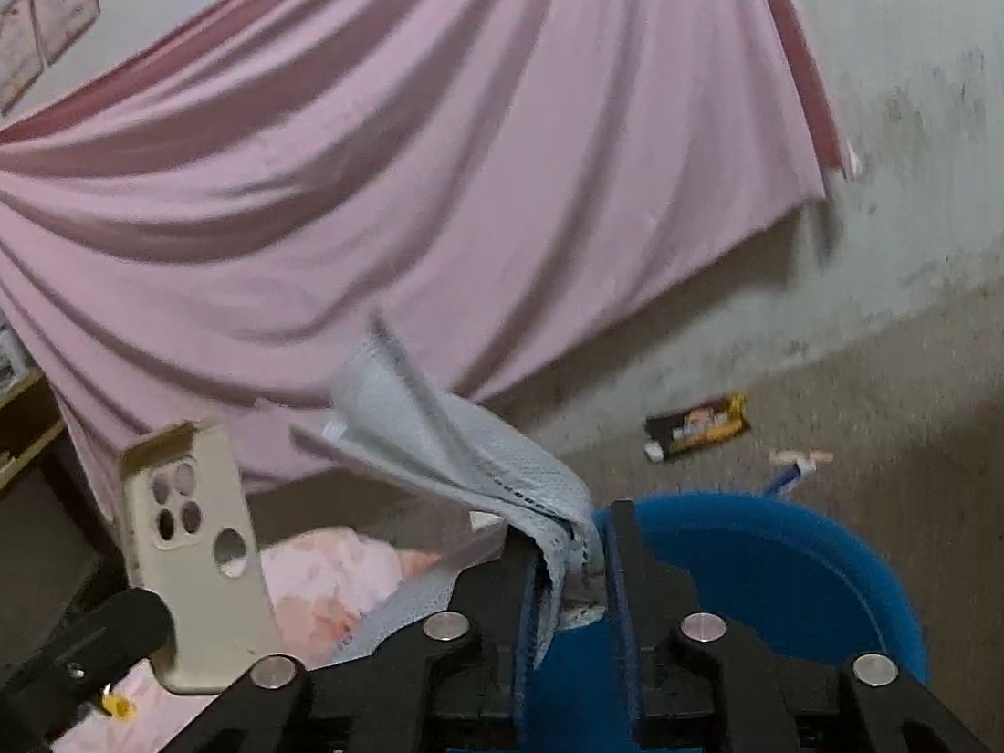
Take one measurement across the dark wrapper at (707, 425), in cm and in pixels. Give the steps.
True size ≈ 22.7 cm
Endpoints: (643, 445), (746, 413)
Size in the image = √((746 - 643)² + (445 - 413)²) = 108 px
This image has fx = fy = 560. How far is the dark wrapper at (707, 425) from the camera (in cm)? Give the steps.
Depth = focal length × true size / size in the image = 560 × 22.7 / 108 = 117.7 cm
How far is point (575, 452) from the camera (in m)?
1.225
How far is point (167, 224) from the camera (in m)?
0.864
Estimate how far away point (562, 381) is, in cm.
115.6
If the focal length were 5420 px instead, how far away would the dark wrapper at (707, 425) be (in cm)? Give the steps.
Depth = focal length × true size / size in the image = 5420 × 22.7 / 108 = 1139.2 cm
